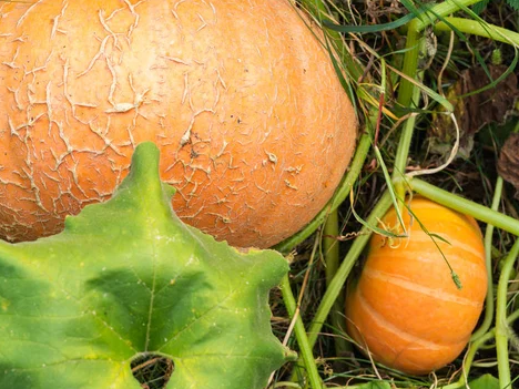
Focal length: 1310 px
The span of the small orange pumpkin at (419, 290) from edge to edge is 12.2 cm.
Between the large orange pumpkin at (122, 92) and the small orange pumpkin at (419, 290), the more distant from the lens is the small orange pumpkin.
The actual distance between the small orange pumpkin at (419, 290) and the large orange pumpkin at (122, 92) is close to 37.6 cm.
